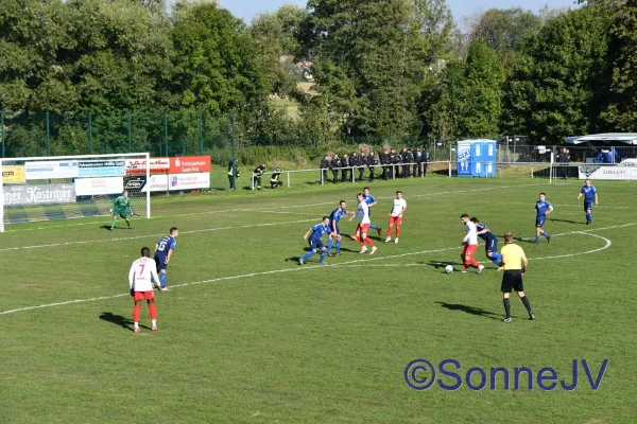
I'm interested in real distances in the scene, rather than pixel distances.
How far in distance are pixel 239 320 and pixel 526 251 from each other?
13669 millimetres

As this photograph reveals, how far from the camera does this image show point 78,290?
24766 mm

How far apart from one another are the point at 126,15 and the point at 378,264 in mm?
49390

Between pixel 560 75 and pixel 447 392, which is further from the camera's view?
pixel 560 75

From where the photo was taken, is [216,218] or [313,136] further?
[313,136]

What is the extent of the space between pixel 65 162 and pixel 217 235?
10339mm

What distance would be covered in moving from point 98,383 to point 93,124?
125 feet

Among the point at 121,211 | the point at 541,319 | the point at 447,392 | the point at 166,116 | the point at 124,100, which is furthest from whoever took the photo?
the point at 124,100

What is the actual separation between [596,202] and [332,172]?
1001 inches

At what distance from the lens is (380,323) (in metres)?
20.3

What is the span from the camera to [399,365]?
1686 cm

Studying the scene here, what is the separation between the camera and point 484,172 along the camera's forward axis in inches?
2687

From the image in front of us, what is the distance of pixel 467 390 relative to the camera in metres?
15.3

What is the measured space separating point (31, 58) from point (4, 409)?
57.8 metres

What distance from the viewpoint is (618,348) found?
58.5ft

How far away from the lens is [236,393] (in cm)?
1528

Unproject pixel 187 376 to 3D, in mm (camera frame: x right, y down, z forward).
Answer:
(-2375, 2990, 16281)

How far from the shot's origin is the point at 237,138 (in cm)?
7250

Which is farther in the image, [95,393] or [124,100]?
[124,100]

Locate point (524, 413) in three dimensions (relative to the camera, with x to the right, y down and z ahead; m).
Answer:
(3.23, 3.17, 14.07)

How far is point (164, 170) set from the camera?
51781 mm

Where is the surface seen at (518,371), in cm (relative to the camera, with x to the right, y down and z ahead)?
(364, 290, 1633)

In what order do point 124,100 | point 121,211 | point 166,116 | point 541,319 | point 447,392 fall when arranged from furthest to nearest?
1. point 124,100
2. point 166,116
3. point 121,211
4. point 541,319
5. point 447,392
